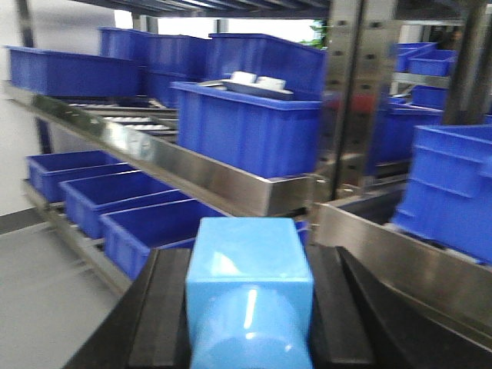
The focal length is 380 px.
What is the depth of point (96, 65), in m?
1.607
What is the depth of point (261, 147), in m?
0.740
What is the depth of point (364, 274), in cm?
10.0
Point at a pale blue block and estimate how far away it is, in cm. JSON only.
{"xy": [250, 285], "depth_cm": 9.2}
